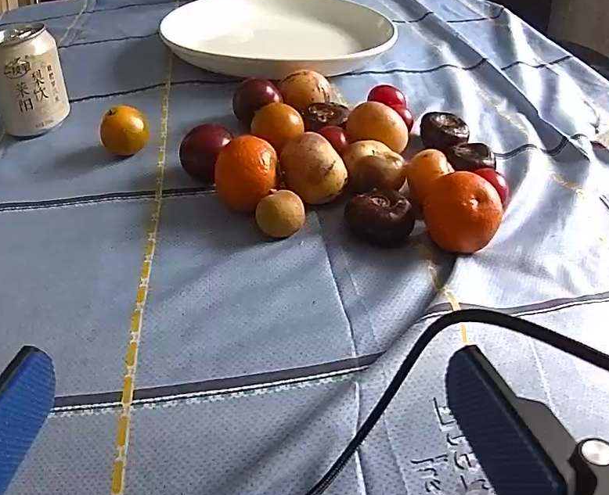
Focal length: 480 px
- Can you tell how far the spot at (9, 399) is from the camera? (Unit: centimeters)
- It's roughly 8.0 centimeters from the lens.
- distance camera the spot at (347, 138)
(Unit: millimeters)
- 334 millimeters from the camera.
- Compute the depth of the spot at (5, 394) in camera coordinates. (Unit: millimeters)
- The spot at (5, 394) sits about 79 millimeters away.
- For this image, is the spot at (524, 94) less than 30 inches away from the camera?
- yep
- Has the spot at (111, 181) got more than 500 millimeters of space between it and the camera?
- nope
